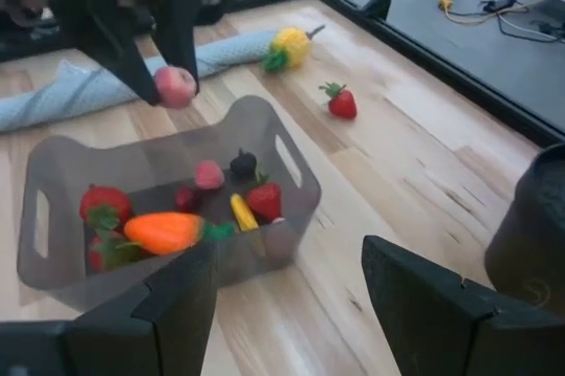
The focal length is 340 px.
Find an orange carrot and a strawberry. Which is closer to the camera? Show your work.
Orange carrot: at (166, 231), depth ≈ 26.2 cm
Strawberry: at (343, 109), depth ≈ 39.9 cm
Compare the depths: 26.2 < 39.9
Closer to the camera: orange carrot
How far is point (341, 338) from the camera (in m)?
0.249
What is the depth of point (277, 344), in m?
0.246
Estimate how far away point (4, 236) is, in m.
0.302
